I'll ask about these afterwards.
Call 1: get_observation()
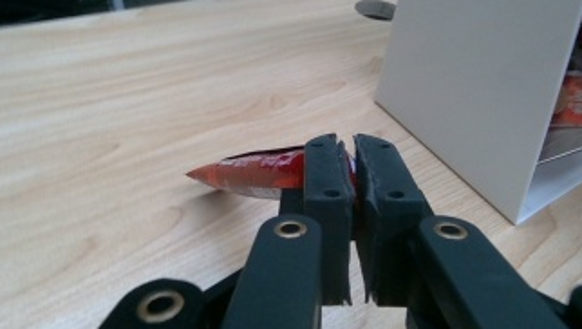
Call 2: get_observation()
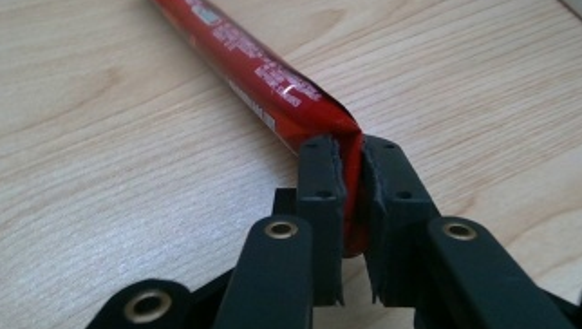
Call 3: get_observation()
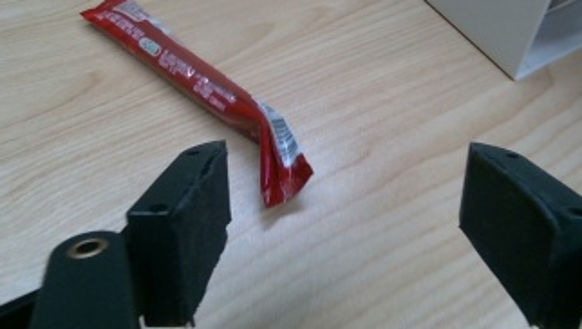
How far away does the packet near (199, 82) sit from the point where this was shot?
17.3 cm, roughly.
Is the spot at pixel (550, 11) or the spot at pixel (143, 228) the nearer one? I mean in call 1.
Closer: the spot at pixel (550, 11)
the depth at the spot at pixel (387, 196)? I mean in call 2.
7.8 cm from the camera.
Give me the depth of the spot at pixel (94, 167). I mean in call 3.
Its depth is about 16.0 cm.
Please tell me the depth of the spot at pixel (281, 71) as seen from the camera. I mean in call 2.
Estimated at 10.2 cm.
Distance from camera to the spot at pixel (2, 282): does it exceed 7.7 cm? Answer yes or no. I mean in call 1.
yes
